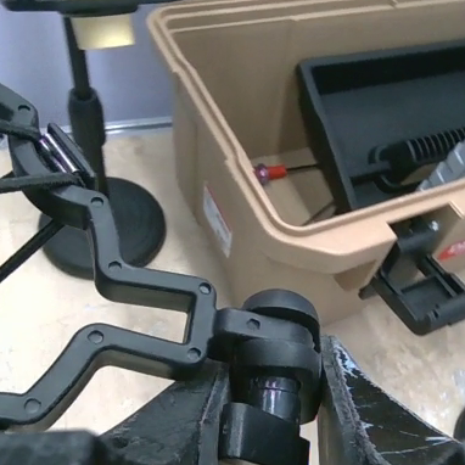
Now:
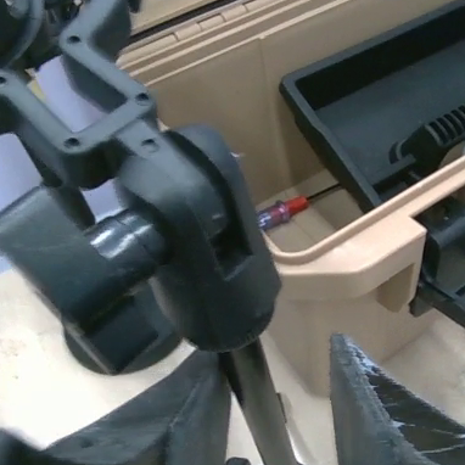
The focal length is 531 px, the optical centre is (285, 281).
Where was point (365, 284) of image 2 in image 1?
[338, 266]
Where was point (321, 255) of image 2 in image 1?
[312, 233]
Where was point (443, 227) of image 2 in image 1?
[407, 236]
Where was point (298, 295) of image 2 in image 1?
[286, 259]
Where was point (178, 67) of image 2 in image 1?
[216, 23]
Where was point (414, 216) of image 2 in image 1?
[390, 223]
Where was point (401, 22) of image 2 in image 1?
[412, 42]
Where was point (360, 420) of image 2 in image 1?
on the gripper
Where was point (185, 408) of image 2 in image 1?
on the gripper
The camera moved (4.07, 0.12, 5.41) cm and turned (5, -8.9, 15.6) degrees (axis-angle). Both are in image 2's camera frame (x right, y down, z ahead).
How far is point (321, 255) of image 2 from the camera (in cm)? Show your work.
Same point in image 1: (312, 233)
Lens distortion: small
With the camera's turn undone = (312, 233) rotated by (-5, 8.9, -15.6) degrees = (387, 262)
Shift in x = 387 - 321 = 66 px
Pixels from centre = 387 - 285 = 102 px
Depth = (focal length · move right - pixels from centre · move ahead) / shift = (531 · 4.07 - 102 · 5.41) / 66 = (2161.17 - 551.82) / 66 = 1609.35 / 66 = 24.4 cm
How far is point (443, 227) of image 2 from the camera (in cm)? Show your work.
Same point in image 1: (407, 236)
Lens distortion: small
With the camera's turn undone = (407, 236) rotated by (-5, 8.9, -15.6) degrees = (484, 237)
Shift in x = 484 - 443 = 41 px
Pixels from centre = 484 - 285 = 199 px
Depth = (focal length · move right - pixels from centre · move ahead) / shift = (531 · 4.07 - 199 · 5.41) / 41 = (2161.17 - 1076.59) / 41 = 1084.58 / 41 = 26.5 cm
